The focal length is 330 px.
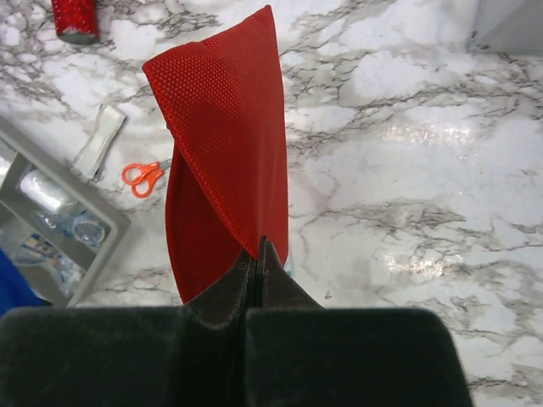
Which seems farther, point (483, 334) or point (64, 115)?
point (64, 115)

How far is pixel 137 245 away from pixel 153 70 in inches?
13.25

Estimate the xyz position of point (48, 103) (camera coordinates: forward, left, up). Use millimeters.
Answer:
(388, 265, 119)

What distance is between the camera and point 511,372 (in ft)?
1.071

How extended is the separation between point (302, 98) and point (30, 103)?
0.325 metres

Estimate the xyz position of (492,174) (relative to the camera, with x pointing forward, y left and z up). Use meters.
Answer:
(0.304, -0.202, 0.029)

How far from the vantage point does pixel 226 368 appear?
55 millimetres

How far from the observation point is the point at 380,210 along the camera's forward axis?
0.329 metres

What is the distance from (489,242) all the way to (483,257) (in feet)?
0.052

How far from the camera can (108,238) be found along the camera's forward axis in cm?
36.1

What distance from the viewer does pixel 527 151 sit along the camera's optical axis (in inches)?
11.63

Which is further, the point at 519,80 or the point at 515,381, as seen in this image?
the point at 515,381

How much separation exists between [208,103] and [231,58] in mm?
25

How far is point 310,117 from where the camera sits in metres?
0.330

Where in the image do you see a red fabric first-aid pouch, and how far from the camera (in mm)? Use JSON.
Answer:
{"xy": [225, 144], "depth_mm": 107}

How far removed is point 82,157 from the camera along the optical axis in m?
0.378

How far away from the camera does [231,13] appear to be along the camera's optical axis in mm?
330

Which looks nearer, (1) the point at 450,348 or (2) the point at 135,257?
(1) the point at 450,348
